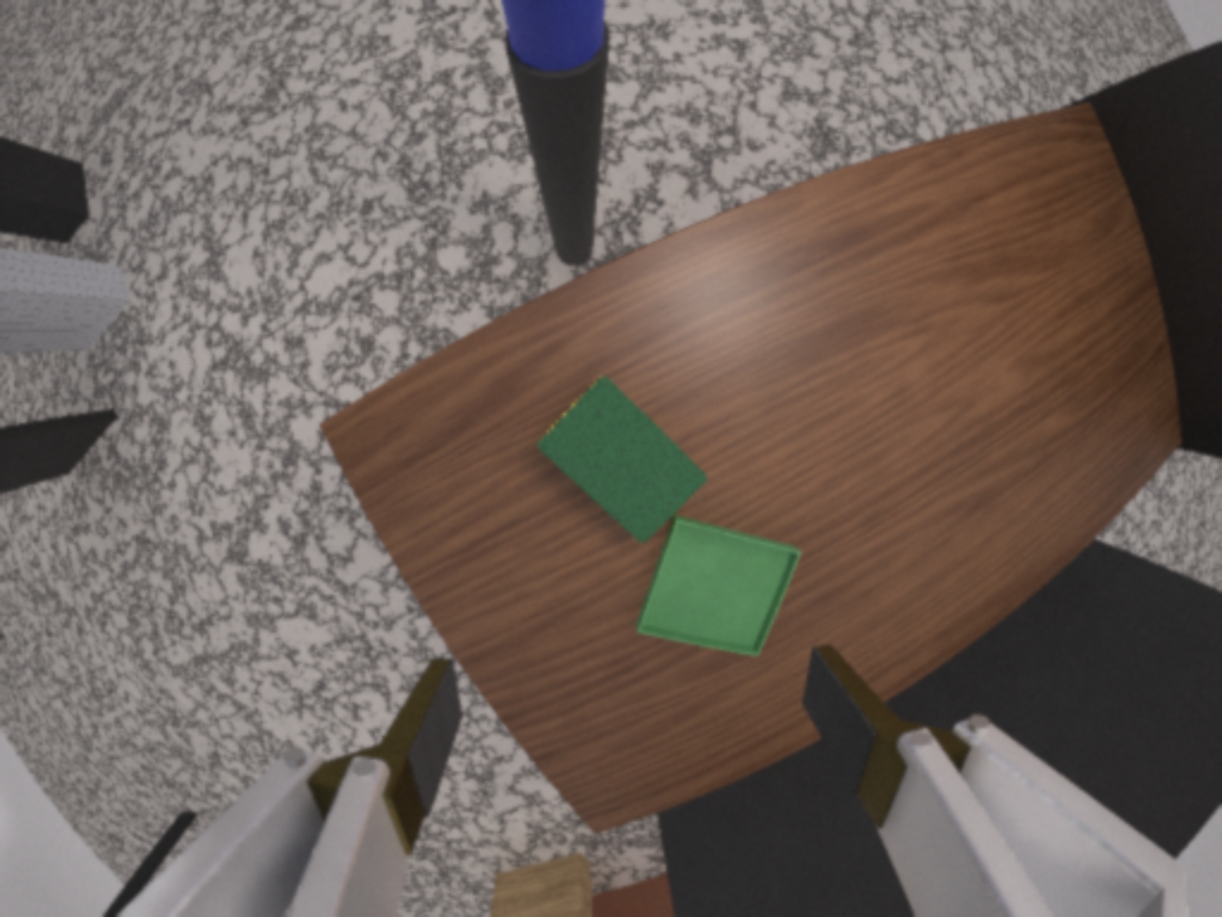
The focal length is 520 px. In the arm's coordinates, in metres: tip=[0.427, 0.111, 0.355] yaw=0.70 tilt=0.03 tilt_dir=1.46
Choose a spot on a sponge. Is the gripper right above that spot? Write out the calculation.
Sponge: pixel (621, 459)
Where the gripper would land: (601, 475)
Error right in the picture ≈ 0.015 m
Error up in the picture ≈ 0.011 m
Picture right, in the arm's axes = (cos(yaw), sin(yaw)) = (cos(0.70), sin(0.70)) = (0.765, 0.644)
Picture up, in the arm's axes = (-sin(yaw), cos(yaw)) = (-0.644, 0.765)
Move = error right * picture right + error up * picture up = 0.015 * (0.765, 0.644) + 0.011 * (-0.644, 0.765) = (0.004, 0.018) m
New position = tip + move = (0.427, 0.111) + (0.004, 0.018) = (0.431, 0.129) m
Distance to move = sqrt(0.004^2 + 0.018^2) = 0.018 m
Lined up (within 0.02 m)? 0.018 < 0.02, so yes
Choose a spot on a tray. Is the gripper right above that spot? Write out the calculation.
Tray: pixel (717, 586)
Where the gripper would land: (601, 475)
Error right in the picture ≈ 0.099 m
Error up in the picture ≈ -0.108 m
Picture right, in the arm's axes = (cos(yaw), sin(yaw)) = (cos(0.70), sin(0.70)) = (0.765, 0.644)
Picture up, in the arm's axes = (-sin(yaw), cos(yaw)) = (-0.644, 0.765)
Move = error right * picture right + error up * picture up = 0.099 * (0.765, 0.644) + (-0.108) * (-0.644, 0.765) = (0.145, -0.019) m
New position = tip + move = (0.427, 0.111) + (0.145, -0.019) = (0.572, 0.092) m
Distance to move = sqrt(0.145^2 + (-0.019)^2) = 0.146 m
Lined up (within 0.02 m)? 0.146 >= 0.02, so no
